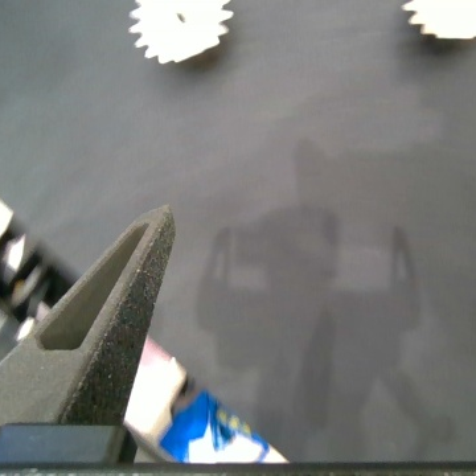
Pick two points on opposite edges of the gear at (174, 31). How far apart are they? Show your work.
Actual span: about 5.4 cm
Edges: (131, 31), (226, 31)
Apparent span = 226 - 131 = 95 px
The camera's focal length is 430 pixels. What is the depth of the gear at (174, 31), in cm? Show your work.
Distance from the camera = focal length * actual span / apparent span = 430 * 5.4 / 95 = 24.4 cm
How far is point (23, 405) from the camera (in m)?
0.066
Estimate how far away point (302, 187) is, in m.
0.248
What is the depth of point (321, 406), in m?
0.258
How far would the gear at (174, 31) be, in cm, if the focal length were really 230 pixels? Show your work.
Distance from the camera = focal length * actual span / apparent span = 230 * 5.4 / 95 = 13.1 cm
